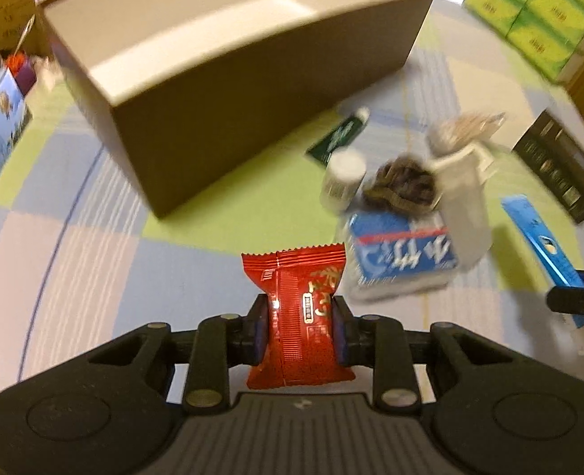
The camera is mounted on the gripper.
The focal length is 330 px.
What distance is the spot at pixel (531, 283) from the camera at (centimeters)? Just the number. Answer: 24.2
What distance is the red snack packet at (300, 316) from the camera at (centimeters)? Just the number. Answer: 13.0
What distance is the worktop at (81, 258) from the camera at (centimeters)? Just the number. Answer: 21.0
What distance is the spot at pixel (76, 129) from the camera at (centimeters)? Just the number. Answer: 26.1
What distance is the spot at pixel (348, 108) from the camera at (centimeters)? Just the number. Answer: 30.6
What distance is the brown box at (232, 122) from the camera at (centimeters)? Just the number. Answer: 20.9
